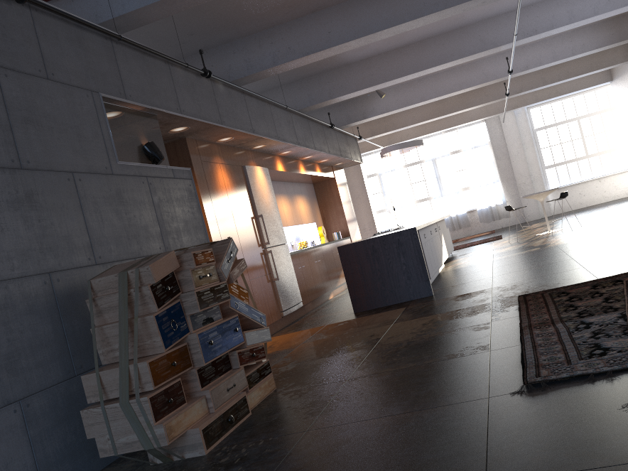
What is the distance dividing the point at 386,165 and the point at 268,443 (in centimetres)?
1913

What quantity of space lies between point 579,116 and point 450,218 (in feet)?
17.9

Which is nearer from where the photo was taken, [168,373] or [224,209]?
[168,373]

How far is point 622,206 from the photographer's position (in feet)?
53.5

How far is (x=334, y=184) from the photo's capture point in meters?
14.4

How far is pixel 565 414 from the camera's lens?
9.55 feet

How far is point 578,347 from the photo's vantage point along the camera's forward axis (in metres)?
3.91

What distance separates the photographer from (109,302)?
13.4 feet

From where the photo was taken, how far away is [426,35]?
10401mm

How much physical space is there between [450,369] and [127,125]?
3.56 metres

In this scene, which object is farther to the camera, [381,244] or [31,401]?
[381,244]

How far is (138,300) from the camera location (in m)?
3.93

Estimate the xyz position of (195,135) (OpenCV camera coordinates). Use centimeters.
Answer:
(-143, -121, 771)

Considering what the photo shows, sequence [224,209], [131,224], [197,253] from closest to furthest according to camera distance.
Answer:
[197,253]
[131,224]
[224,209]

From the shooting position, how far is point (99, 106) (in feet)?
17.1

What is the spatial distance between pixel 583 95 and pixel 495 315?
683 inches

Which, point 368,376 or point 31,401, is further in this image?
point 368,376

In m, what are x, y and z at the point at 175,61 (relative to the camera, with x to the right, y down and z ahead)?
(-1.42, -1.79, 6.56)

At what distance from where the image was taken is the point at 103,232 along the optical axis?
4844 mm

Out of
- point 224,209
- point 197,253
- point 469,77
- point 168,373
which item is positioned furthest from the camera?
point 469,77

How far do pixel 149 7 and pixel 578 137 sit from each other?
18.3 meters

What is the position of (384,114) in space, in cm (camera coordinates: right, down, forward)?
(156, -268, 1381)

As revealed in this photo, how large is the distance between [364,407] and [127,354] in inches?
58.4
